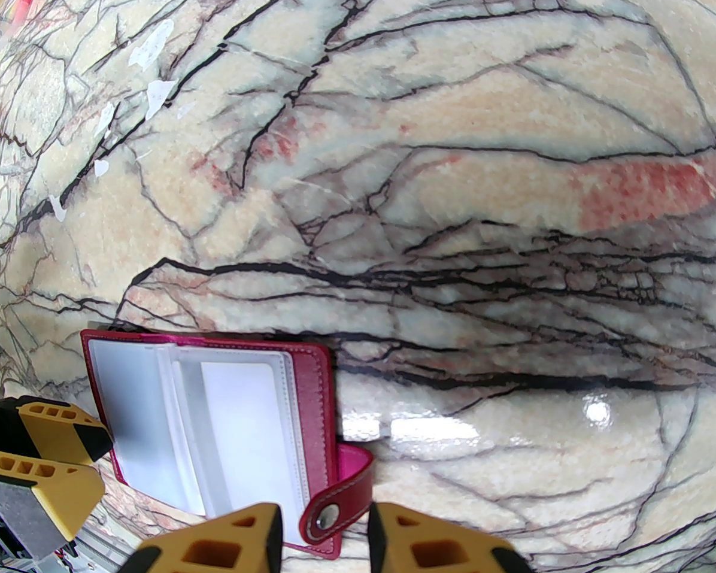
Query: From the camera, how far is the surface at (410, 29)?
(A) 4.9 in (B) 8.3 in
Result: A
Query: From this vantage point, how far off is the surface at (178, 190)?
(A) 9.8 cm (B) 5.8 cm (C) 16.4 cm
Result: C
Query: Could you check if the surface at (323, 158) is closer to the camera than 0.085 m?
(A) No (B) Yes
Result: A
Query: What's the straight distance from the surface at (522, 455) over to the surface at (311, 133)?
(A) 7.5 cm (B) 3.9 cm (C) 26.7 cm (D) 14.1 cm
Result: D
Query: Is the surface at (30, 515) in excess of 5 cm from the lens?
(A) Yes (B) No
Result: A
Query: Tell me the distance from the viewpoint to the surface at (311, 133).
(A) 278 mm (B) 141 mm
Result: B
